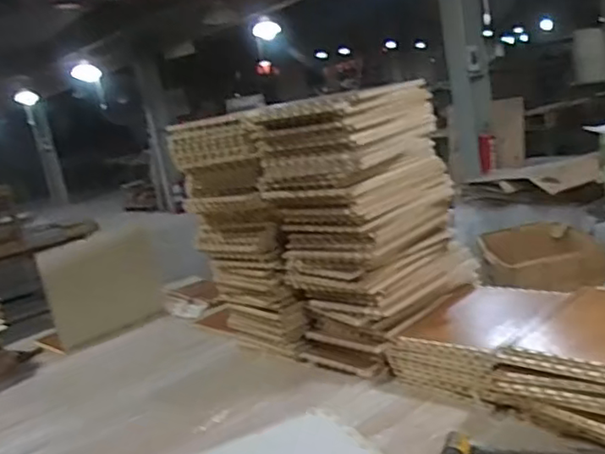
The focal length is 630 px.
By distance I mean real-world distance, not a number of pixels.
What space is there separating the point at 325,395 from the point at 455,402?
0.31m

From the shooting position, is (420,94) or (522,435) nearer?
(522,435)

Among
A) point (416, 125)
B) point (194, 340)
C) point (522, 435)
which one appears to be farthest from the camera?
point (194, 340)

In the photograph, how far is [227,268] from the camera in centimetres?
175.1

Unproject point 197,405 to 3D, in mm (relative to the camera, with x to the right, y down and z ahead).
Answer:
(-239, 410, 1493)

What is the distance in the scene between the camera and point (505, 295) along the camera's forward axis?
1.53 metres

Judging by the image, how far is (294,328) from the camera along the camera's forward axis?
65.71 inches

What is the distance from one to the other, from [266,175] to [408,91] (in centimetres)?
39.3

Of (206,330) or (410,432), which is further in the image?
(206,330)

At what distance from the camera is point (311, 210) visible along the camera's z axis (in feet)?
4.77

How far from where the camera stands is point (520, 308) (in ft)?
4.84

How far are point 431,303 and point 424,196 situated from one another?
0.869 ft

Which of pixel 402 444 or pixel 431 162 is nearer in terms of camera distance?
pixel 402 444

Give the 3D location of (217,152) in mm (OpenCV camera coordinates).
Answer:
(-211, -185, 1612)

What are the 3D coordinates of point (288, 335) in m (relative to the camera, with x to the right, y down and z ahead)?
(-0.033, 0.285, 1.675)

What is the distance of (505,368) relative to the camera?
1.16 metres

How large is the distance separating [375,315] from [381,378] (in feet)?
0.47

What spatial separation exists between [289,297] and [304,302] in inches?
1.55

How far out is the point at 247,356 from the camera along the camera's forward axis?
1.72 metres

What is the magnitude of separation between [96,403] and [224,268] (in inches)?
17.90

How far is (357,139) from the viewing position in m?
1.34

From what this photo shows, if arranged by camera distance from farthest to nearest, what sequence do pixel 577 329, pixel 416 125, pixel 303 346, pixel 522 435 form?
pixel 303 346
pixel 416 125
pixel 577 329
pixel 522 435

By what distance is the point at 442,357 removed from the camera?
1.32 m
